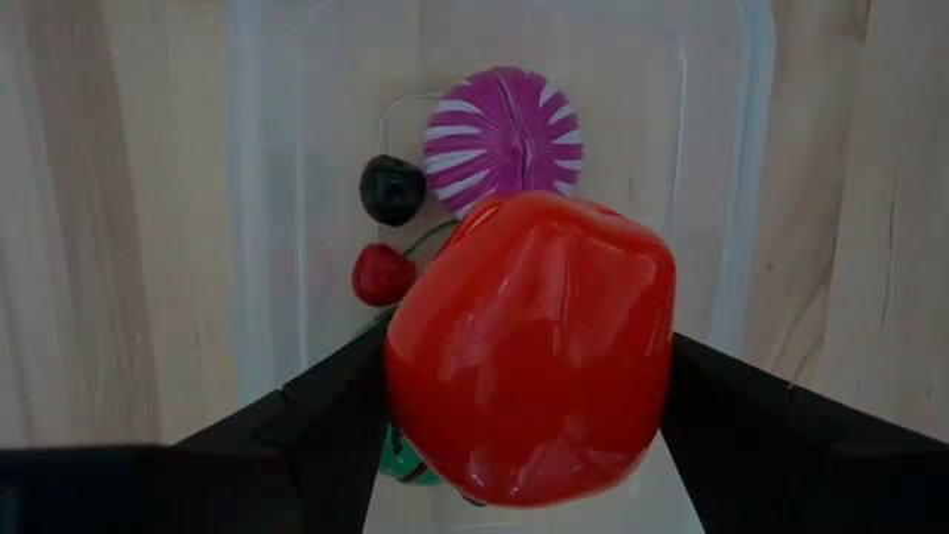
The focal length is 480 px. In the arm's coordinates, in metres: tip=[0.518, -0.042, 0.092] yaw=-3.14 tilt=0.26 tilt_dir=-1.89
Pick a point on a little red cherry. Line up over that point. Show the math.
Little red cherry: pixel (381, 273)
Going straight down, the gripper lands at: (522, 355)
Error right in the picture ≈ -0.040 m
Error up in the picture ≈ 0.012 m
Picture right, in the arm's axes = (cos(yaw), sin(yaw)) = (cos(-3.14), sin(-3.14)) = (-1.000, -0.002)
Picture up, in the arm's axes = (-sin(yaw), cos(yaw)) = (0.002, -1.000)
Move = error right × picture right + error up × picture up = -0.040 × (-1.000, -0.002) + 0.012 × (0.002, -1.000) = (0.040, -0.012) m
Goal = tip + move = (0.518, -0.042) + (0.040, -0.012) = (0.558, -0.054) m
Length of the move = √(0.040² + (-0.012)²) = 0.042 m
Lined up before moving (within 0.02 m)? 0.042 ≥ 0.02, so no
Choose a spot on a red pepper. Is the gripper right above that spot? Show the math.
Red pepper: pixel (531, 349)
Going straight down, the gripper lands at: (522, 355)
Error right in the picture ≈ -0.004 m
Error up in the picture ≈ 0.010 m
Picture right, in the arm's axes = (cos(yaw), sin(yaw)) = (cos(-3.14), sin(-3.14)) = (-1.000, -0.002)
Picture up, in the arm's axes = (-sin(yaw), cos(yaw)) = (0.002, -1.000)
Move = error right × picture right + error up × picture up = -0.004 × (-1.000, -0.002) + 0.010 × (0.002, -1.000) = (0.004, -0.010) m
Goal = tip + move = (0.518, -0.042) + (0.004, -0.010) = (0.522, -0.052) m
Length of the move = √(0.004² + (-0.010)²) = 0.011 m
Lined up (within 0.02 m)? 0.011 < 0.02, so yes
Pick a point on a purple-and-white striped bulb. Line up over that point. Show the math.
Purple-and-white striped bulb: pixel (504, 135)
Going straight down, the gripper lands at: (522, 355)
Error right in the picture ≈ 0.001 m
Error up in the picture ≈ 0.056 m
Picture right, in the arm's axes = (cos(yaw), sin(yaw)) = (cos(-3.14), sin(-3.14)) = (-1.000, -0.002)
Picture up, in the arm's axes = (-sin(yaw), cos(yaw)) = (0.002, -1.000)
Move = error right × picture right + error up × picture up = 0.001 × (-1.000, -0.002) + 0.056 × (0.002, -1.000) = (-0.001, -0.056) m
Goal = tip + move = (0.518, -0.042) + (-0.001, -0.056) = (0.517, -0.098) m
Length of the move = √((-0.001)² + (-0.056)²) = 0.056 m
Lined up before moving (within 0.02 m)? 0.056 ≥ 0.02, so no
